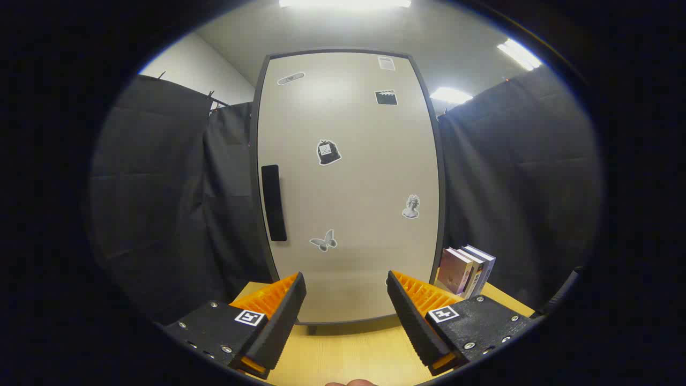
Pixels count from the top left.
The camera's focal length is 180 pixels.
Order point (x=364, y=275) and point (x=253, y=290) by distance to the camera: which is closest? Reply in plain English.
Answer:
Closer: point (x=364, y=275)
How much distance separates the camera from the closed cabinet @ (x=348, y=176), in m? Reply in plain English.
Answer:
The closed cabinet @ (x=348, y=176) sits about 0.314 m away.
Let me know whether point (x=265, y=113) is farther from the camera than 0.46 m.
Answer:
no
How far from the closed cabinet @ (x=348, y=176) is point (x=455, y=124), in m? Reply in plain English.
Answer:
0.974 m
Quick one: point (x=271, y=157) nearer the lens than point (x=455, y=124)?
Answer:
yes
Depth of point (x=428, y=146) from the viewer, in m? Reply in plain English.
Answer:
The depth is 0.317 m.
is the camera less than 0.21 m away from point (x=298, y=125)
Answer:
no
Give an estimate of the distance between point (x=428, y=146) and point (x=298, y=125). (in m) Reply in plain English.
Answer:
0.261 m
